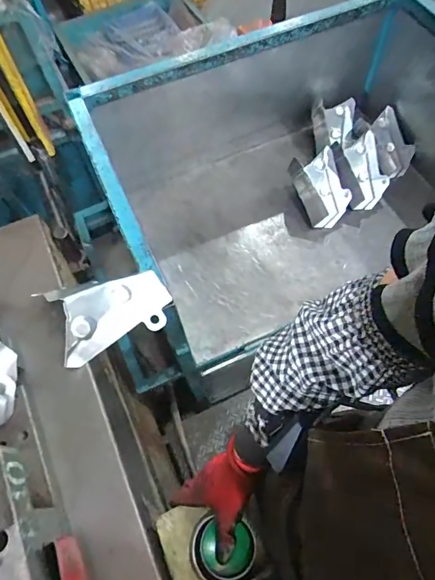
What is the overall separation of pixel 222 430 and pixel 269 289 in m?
0.495

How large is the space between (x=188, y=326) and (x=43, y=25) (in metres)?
1.020

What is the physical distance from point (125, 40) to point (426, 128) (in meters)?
1.829

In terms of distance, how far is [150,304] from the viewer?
0.689 meters

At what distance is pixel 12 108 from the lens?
0.634 meters

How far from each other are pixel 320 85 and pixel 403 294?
1.329m

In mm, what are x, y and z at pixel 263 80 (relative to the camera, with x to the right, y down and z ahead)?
(140, -635, 1215)

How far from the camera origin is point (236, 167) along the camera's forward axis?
4.563ft

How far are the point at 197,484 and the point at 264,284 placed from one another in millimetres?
712

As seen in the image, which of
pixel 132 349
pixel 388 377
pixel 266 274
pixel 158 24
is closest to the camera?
pixel 388 377

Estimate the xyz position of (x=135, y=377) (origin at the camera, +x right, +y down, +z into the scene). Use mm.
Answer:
(-212, 226, 1034)

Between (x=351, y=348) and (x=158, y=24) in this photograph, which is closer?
(x=351, y=348)

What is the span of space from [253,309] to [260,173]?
0.526 m

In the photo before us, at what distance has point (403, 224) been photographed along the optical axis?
1.276 metres

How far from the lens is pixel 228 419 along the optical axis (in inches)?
51.58

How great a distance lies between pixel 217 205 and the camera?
1.340 metres

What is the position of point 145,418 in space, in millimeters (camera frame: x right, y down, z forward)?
(-210, 374, 1168)

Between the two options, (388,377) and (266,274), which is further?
(266,274)

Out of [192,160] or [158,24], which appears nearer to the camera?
[192,160]

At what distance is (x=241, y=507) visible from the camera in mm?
483

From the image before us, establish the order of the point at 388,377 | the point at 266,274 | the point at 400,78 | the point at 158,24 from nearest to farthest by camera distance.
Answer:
the point at 388,377 < the point at 266,274 < the point at 400,78 < the point at 158,24

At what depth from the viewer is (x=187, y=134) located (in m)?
1.308

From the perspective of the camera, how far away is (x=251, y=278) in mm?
1170
